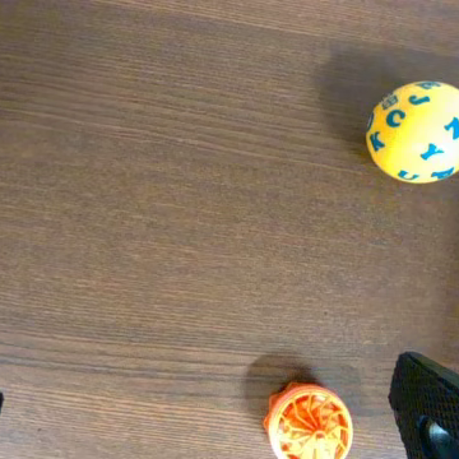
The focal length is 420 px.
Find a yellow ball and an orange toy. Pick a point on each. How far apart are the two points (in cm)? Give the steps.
Yellow ball: pixel (422, 135), depth ≈ 24.7 cm
Orange toy: pixel (306, 422), depth ≈ 24.8 cm
Difference in the image plane ≈ 18.6 cm
Depth difference = 24.8 − 24.7 = 0.1 cm
Straight-line distance = √(difference in the image plane² + depth difference²) = √(18.6² + 0.1²) = 18.6 cm
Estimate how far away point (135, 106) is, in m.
0.303
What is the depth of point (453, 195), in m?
0.305
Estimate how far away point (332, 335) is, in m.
0.285
